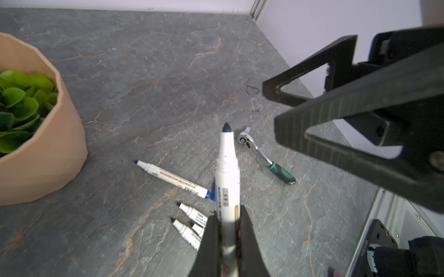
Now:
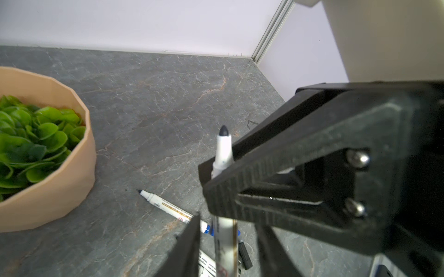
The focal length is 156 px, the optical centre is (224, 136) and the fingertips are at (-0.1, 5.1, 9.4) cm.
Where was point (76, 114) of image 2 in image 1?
[49, 79]
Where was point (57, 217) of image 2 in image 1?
[54, 190]
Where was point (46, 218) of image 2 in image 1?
[39, 190]
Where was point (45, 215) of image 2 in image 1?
[36, 188]
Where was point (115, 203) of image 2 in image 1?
[112, 174]
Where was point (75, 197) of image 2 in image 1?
[68, 169]
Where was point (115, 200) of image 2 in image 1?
[112, 171]
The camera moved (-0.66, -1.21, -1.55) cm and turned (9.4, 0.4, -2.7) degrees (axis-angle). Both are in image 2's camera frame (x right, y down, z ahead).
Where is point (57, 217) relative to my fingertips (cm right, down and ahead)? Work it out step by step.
Same point in image 1: (54, 190)
Lens distortion: small
Corrected for the turn = (54, 190) rotated by (-9.4, -0.4, 2.7) degrees = (36, 212)
Shift in x = 36 - 57 = -21 px
Pixels from centre = 36 - 224 = -188 px
Depth = (focal length · move right - pixels from centre · move ahead) / shift = (156 · (-0.66) - (-188) · (-1.55)) / (-21) = (-102.96 - 291.4) / (-21) = -394.36 / (-21) = 18.8 cm
Right of the camera ≈ -20.2 cm
Down from the camera ≈ 9.2 cm
Offset = (right, down, depth) - fingertips = (-20.2, 9.2, 18.8) - (-0.1, 5.1, 9.4) = (-20.1, 4.1, 9.4) cm
Between the fingers? no
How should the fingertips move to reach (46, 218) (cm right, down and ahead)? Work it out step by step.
Same point in image 1: (39, 190)
Lens distortion: small
Corrected for the turn = (39, 190) rotated by (-9.4, -0.4, 2.7) degrees = (20, 211)
Shift in x = 20 - 46 = -26 px
Pixels from centre = 20 - 224 = -204 px
Depth = (focal length · move right - pixels from centre · move ahead) / shift = (156 · (-0.66) - (-204) · (-1.55)) / (-26) = (-102.96 - 316.2) / (-26) = -419.16 / (-26) = 16.1 cm
Right of the camera ≈ -18.5 cm
Down from the camera ≈ 7.9 cm
Offset = (right, down, depth) - fingertips = (-18.5, 7.9, 16.1) - (-0.1, 5.1, 9.4) = (-18.4, 2.8, 6.7) cm
Between the fingers? no
